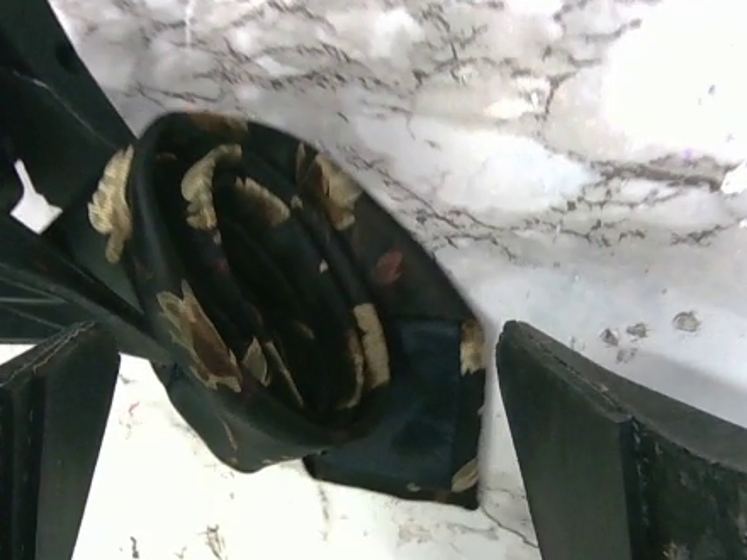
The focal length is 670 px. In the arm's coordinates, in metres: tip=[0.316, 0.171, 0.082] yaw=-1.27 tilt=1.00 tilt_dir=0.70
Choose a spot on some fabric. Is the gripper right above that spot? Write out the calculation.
Fabric: at (325, 345)
Where the gripper would land: (414, 320)
Error right in the image ≈ -0.020 m
Error up in the image ≈ -0.006 m
Image right, in the arm's axes = (cos(yaw), sin(yaw)) = (cos(-1.27), sin(-1.27)) = (0.296, -0.955)
Image up, in the arm's axes = (-sin(yaw), cos(yaw)) = (0.955, 0.296)
Move = error right × image right + error up × image up = -0.020 × (0.296, -0.955) + (-0.006) × (0.955, 0.296) = (-0.012, 0.017) m
New position = tip + move = (0.316, 0.171) + (-0.012, 0.017) = (0.304, 0.188) m
Distance to move = √((-0.012)² + 0.017²) = 0.021 m
Lined up (within 0.02 m)? 0.021 ≥ 0.02, so no
